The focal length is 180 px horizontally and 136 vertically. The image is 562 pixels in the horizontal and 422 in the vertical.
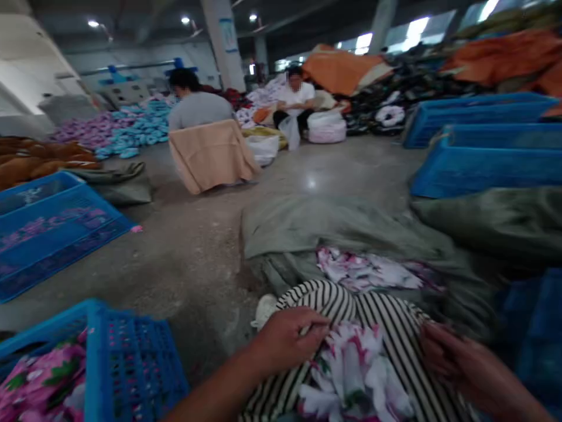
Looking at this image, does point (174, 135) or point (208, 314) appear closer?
point (208, 314)

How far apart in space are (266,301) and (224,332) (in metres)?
0.212

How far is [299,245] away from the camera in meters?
0.742

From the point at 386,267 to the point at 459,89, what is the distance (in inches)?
105.57

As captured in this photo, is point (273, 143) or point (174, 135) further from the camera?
point (273, 143)

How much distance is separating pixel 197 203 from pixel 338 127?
1911mm

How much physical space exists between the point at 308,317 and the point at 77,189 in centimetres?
134.0

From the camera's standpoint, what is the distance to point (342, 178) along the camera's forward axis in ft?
5.235

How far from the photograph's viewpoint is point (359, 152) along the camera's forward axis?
1950 mm

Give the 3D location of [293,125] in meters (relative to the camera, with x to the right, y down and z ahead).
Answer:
(0.120, -1.285, 2.042)

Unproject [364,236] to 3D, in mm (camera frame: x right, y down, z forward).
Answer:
(308, 127, 769)

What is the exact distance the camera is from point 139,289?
79.3 cm

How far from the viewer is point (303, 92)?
204.2 centimetres

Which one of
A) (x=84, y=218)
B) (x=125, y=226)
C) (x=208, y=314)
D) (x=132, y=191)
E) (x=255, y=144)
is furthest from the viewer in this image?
(x=255, y=144)

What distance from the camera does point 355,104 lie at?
8.012 feet

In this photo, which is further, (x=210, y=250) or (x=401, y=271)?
(x=210, y=250)

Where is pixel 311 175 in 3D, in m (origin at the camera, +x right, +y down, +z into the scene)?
(0.250, -0.425, 1.650)

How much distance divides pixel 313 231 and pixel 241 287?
47.1cm

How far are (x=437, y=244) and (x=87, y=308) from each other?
1.146 metres

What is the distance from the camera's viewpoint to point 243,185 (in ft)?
4.942

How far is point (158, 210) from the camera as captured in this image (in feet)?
4.275

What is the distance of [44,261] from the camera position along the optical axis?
2.589 ft

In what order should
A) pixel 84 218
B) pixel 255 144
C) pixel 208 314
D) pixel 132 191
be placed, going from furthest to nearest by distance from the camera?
pixel 255 144 → pixel 132 191 → pixel 84 218 → pixel 208 314
